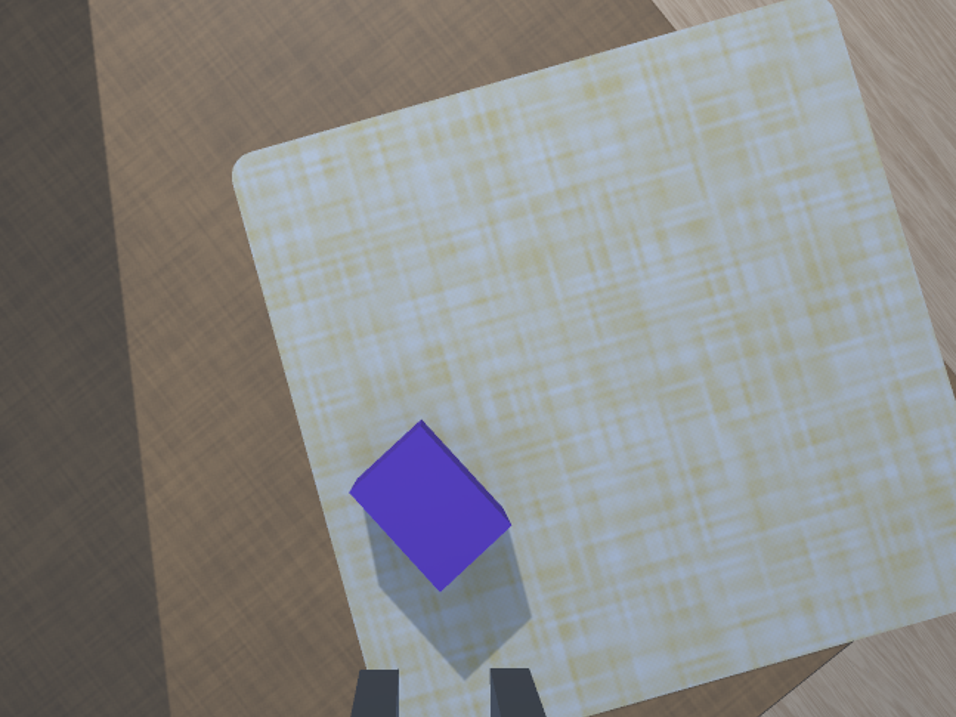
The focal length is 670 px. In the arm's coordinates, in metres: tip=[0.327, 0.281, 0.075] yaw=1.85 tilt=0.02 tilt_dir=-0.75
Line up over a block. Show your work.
Block: at (430, 506)
Going straight down, the gripper lands at: (438, 550)
Error right in the picture ≈ -0.003 m
Error up in the picture ≈ 0.016 m
Picture right, in the arm's axes = (cos(yaw), sin(yaw)) = (cos(1.85), sin(1.85)) = (-0.276, 0.961)
Picture up, in the arm's axes = (-sin(yaw), cos(yaw)) = (-0.961, -0.276)
Move = error right × picture right + error up × picture up = -0.003 × (-0.276, 0.961) + 0.016 × (-0.961, -0.276) = (-0.015, -0.007) m
Goal = tip + move = (0.327, 0.281) + (-0.015, -0.007) = (0.312, 0.274) m
Length of the move = √((-0.015)² + (-0.007)²) = 0.017 m
Lined up to begin with (within 0.02 m)? 0.017 < 0.02, so yes
